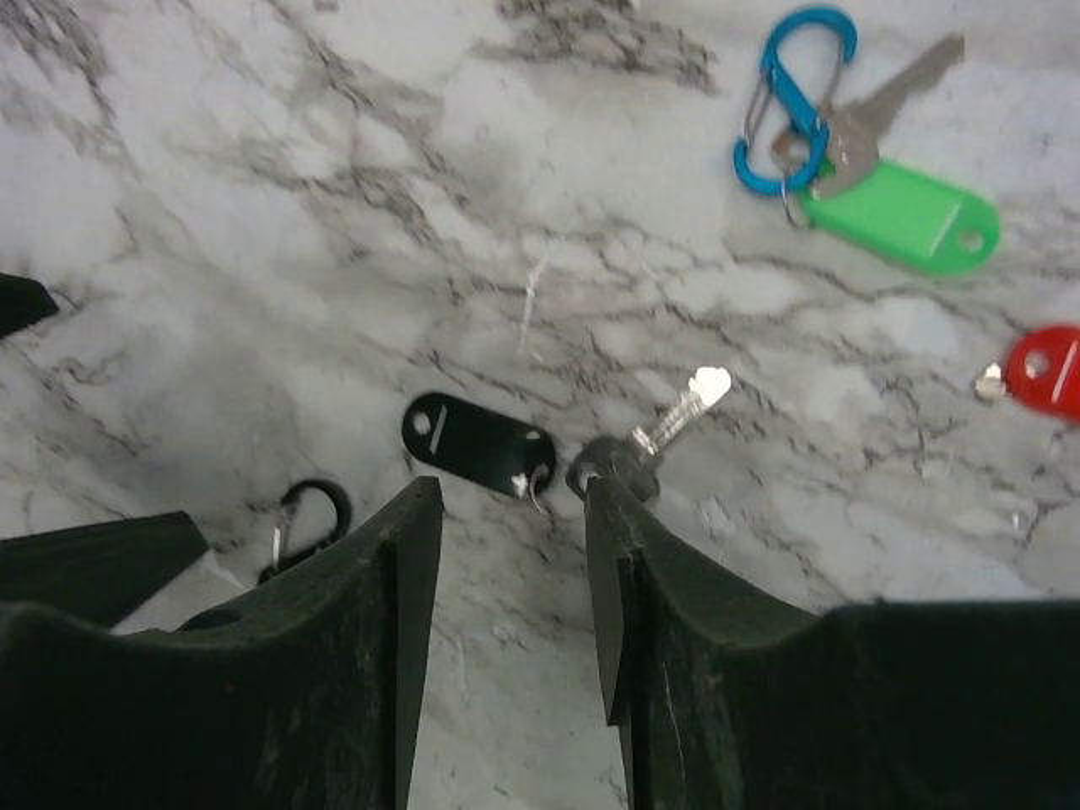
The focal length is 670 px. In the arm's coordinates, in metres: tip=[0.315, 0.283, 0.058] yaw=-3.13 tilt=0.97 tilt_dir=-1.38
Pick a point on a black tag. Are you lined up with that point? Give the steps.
Black tag: at (503, 454)
Where the gripper would land if lowered straight down: (548, 481)
Gap right in the picture ~ -0.013 m
Gap up in the picture ~ 0.007 m
Picture right, in the arm's axes = (cos(yaw), sin(yaw)) = (cos(-3.13), sin(-3.13)) = (-1.000, -0.012)
Picture up, in the arm's axes = (-sin(yaw), cos(yaw)) = (0.012, -1.000)
Move = gap right * picture right + gap up * picture up = -0.013 * (-1.000, -0.012) + 0.007 * (0.012, -1.000) = (0.013, -0.007) m
Goal = tip + move = (0.315, 0.283) + (0.013, -0.007) = (0.328, 0.276) m
Length of the move = sqrt(0.013**2 + (-0.007)**2) = 0.015 m
Lined up (within 0.02 m)? 0.015 < 0.02, so yes
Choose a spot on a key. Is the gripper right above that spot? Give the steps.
Key: at (628, 459)
Where the gripper would land if lowered straight down: (548, 481)
Gap right in the picture ~ 0.022 m
Gap up in the picture ~ 0.006 m
Picture right, in the arm's axes = (cos(yaw), sin(yaw)) = (cos(-3.13), sin(-3.13)) = (-1.000, -0.012)
Picture up, in the arm's axes = (-sin(yaw), cos(yaw)) = (0.012, -1.000)
Move = gap right * picture right + gap up * picture up = 0.022 * (-1.000, -0.012) + 0.006 * (0.012, -1.000) = (-0.022, -0.006) m
Goal = tip + move = (0.315, 0.283) + (-0.022, -0.006) = (0.293, 0.277) m
Length of the move = sqrt((-0.022)**2 + (-0.006)**2) = 0.023 m
Lined up (within 0.02 m)? 0.023 >= 0.02, so no
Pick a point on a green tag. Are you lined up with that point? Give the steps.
Green tag: at (923, 223)
Where the gripper would land if lowered straight down: (548, 481)
Gap right in the picture ~ 0.097 m
Gap up in the picture ~ 0.065 m
Picture right, in the arm's axes = (cos(yaw), sin(yaw)) = (cos(-3.13), sin(-3.13)) = (-1.000, -0.012)
Picture up, in the arm's axes = (-sin(yaw), cos(yaw)) = (0.012, -1.000)
Move = gap right * picture right + gap up * picture up = 0.097 * (-1.000, -0.012) + 0.065 * (0.012, -1.000) = (-0.096, -0.066) m
Goal = tip + move = (0.315, 0.283) + (-0.096, -0.066) = (0.219, 0.217) m
Length of the move = sqrt((-0.096)**2 + (-0.066)**2) = 0.116 m
Lined up (within 0.02 m)? 0.116 >= 0.02, so no
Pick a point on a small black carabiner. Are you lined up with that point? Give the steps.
Small black carabiner: at (291, 505)
Where the gripper would land if lowered straight down: (548, 481)
Gap right in the picture ~ -0.083 m
Gap up in the picture ~ -0.008 m
Picture right, in the arm's axes = (cos(yaw), sin(yaw)) = (cos(-3.13), sin(-3.13)) = (-1.000, -0.012)
Picture up, in the arm's axes = (-sin(yaw), cos(yaw)) = (0.012, -1.000)
Move = gap right * picture right + gap up * picture up = -0.083 * (-1.000, -0.012) + (-0.008) * (0.012, -1.000) = (0.083, 0.009) m
Goal = tip + move = (0.315, 0.283) + (0.083, 0.009) = (0.398, 0.292) m
Length of the move = sqrt(0.083**2 + 0.009**2) = 0.083 m
Lined up (within 0.02 m)? 0.083 >= 0.02, so no
